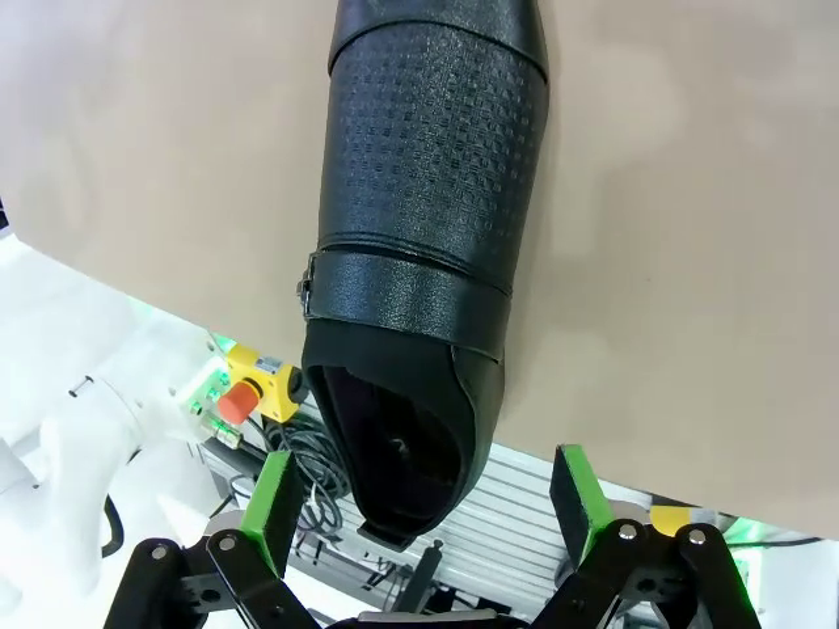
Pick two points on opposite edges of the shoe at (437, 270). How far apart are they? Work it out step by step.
Actual size ≈ 7.0 cm
Endpoints: (311, 254), (512, 280)
Size in pixels = √((512 - 311)² + (280 - 254)²) = 203 px
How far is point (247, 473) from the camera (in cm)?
67.3
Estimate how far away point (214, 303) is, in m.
0.320
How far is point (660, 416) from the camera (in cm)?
22.4
